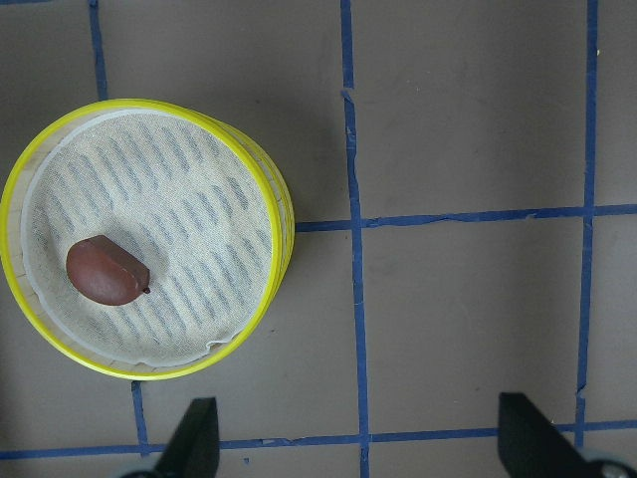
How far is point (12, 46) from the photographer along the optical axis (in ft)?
1.465

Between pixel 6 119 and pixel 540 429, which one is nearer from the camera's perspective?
pixel 540 429

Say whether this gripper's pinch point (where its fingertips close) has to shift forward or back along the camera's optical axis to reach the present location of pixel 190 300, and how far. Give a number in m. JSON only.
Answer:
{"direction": "forward", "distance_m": 0.234}

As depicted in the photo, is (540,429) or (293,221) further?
(293,221)

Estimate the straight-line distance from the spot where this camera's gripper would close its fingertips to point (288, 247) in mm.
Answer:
253

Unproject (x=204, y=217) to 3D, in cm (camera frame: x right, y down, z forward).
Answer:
(-9.6, -1.8, 38.5)

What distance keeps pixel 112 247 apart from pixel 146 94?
164 mm

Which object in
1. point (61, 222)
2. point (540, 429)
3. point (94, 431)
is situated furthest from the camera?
point (94, 431)

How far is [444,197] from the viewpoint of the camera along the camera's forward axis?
46.5cm

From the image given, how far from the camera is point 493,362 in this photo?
49.1 cm

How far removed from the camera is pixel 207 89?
0.451 meters

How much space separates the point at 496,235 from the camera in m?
0.470

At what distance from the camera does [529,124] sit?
0.453 meters

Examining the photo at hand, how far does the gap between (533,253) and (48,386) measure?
1.756ft

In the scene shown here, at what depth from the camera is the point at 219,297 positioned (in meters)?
0.394

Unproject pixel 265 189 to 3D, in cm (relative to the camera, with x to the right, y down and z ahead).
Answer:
(-4.1, -3.7, 34.4)

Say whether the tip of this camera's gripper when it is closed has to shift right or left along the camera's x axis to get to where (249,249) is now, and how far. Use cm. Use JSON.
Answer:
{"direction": "left", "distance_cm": 7.1}

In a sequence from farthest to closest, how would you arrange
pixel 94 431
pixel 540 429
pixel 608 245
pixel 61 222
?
pixel 94 431 > pixel 608 245 > pixel 61 222 > pixel 540 429

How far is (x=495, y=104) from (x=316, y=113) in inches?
6.87

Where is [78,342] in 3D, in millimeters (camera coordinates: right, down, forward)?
(-199, 85, 380)

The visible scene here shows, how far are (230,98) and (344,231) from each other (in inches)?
6.82

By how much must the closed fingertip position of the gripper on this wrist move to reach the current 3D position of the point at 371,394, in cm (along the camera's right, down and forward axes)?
(4.3, 11.0, 33.8)

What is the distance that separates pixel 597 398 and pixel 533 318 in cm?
11.8

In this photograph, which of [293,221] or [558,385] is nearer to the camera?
[293,221]

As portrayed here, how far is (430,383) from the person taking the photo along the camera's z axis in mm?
496

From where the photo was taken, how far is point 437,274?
47.7 cm

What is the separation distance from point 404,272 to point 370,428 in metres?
0.177
